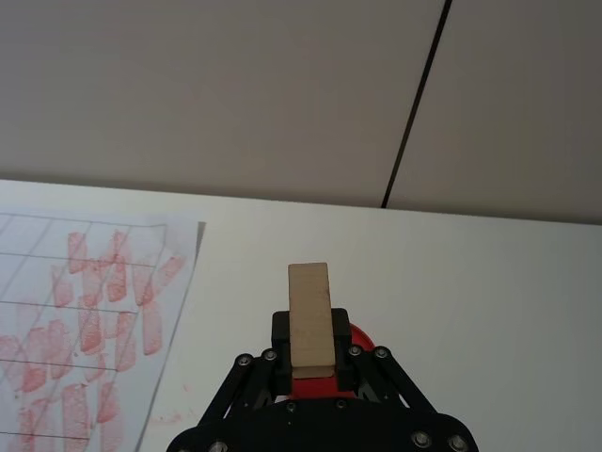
- At which pixel can you see the stamp, and how far away, in inches? Not visible? Then just say "skip".
= [310, 315], 6 in
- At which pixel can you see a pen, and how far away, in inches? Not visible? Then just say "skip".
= skip
